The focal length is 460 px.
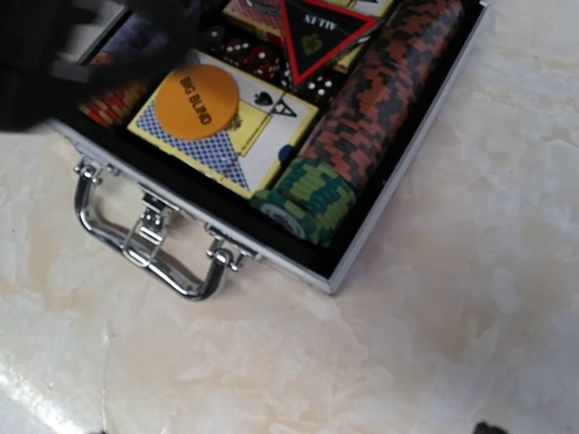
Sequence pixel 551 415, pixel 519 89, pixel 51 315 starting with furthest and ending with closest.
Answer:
pixel 519 89, pixel 51 315, pixel 551 415

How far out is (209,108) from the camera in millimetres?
251

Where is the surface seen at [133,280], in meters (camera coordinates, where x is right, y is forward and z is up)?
(-0.086, 0.254, -0.036)

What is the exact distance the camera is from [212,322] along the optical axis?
245mm

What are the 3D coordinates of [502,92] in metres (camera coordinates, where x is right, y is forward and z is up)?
(0.140, 0.274, 0.080)

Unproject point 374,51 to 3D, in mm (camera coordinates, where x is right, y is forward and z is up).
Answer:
(49, 242, 91)

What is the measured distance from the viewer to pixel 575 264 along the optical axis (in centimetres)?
23.9

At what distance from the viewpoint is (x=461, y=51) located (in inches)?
9.75

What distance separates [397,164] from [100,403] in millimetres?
206

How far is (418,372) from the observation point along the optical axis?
22.9 centimetres

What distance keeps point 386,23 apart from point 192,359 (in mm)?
221

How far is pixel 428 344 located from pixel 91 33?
0.307 meters

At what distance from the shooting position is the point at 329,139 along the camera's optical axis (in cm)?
22.3

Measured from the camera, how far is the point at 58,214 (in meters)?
0.270

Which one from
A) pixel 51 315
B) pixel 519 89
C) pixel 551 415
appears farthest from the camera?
pixel 519 89

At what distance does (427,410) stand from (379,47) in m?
0.196

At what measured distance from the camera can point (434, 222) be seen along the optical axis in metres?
0.252

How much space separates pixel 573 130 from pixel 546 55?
0.058 meters

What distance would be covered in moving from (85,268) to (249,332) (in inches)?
4.12

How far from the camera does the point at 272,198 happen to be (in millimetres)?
209

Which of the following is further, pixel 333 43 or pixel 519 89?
pixel 519 89

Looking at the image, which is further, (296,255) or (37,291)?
(37,291)
